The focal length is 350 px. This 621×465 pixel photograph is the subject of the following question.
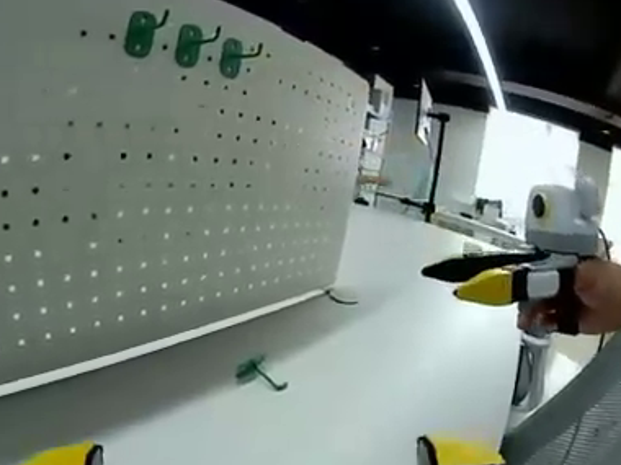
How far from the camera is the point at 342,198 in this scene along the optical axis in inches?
22.30

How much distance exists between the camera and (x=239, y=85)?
338 mm

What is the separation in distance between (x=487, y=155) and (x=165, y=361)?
5713mm

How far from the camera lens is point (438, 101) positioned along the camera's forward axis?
5.230 metres

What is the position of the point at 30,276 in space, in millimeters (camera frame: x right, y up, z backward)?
(-222, -27, -209)

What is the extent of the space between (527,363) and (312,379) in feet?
2.951

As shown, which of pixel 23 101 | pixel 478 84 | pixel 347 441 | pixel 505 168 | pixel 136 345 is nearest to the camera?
pixel 23 101

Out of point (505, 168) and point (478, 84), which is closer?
point (478, 84)

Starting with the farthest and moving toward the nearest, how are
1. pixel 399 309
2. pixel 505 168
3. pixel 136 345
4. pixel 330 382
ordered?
pixel 505 168 > pixel 399 309 > pixel 330 382 > pixel 136 345

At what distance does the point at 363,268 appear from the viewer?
2.629 ft

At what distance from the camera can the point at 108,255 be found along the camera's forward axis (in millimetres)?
268

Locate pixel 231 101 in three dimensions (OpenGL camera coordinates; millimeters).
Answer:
(-77, 138, -337)

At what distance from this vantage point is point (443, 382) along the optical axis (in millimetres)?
383

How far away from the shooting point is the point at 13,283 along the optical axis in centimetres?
19.7

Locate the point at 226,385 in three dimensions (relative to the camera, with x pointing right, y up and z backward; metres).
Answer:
(-0.080, -0.149, -0.306)

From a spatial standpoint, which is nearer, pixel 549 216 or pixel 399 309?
pixel 549 216

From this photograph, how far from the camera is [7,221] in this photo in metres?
0.185

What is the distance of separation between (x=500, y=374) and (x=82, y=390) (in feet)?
1.745

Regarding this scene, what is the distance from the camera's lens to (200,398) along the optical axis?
0.277 metres

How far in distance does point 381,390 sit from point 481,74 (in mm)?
5340

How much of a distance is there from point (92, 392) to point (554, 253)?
45.1 cm

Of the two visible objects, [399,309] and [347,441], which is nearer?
[347,441]

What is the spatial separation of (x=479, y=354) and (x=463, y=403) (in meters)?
0.159
